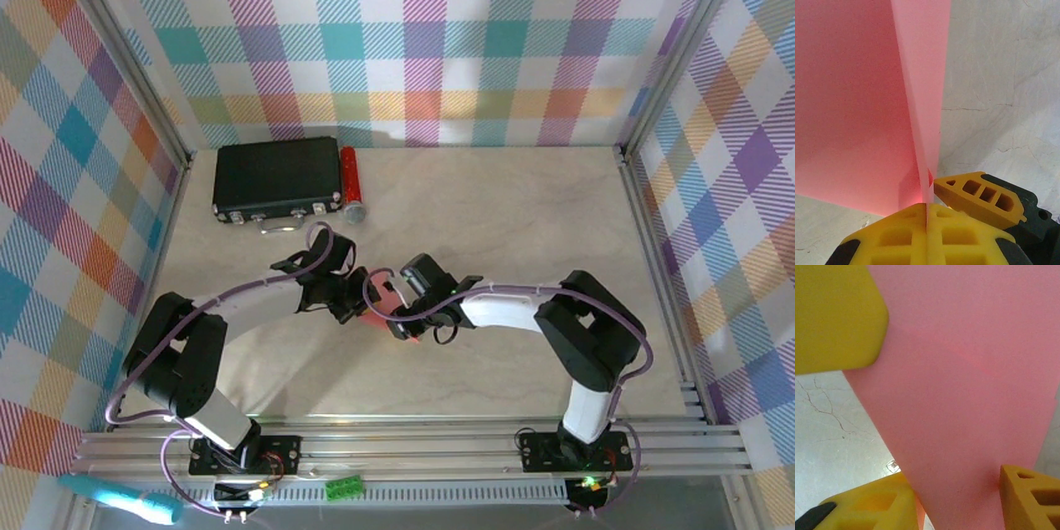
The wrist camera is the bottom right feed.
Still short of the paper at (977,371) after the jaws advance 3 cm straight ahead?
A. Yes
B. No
B. No

